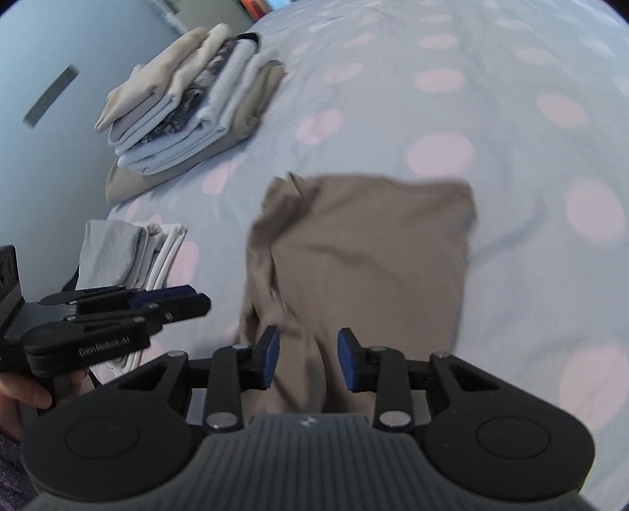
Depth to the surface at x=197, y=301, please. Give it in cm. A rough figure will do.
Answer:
The depth is 22 cm.
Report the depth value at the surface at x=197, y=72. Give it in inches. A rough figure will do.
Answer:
Approximately 15 in.
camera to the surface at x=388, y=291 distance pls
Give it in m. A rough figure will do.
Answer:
It's roughly 0.22 m from the lens.
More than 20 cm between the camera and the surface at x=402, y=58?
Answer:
Yes.
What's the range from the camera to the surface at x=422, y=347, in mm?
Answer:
I'd say 200 mm.
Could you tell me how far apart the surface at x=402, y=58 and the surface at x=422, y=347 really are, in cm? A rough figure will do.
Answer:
approx 46 cm
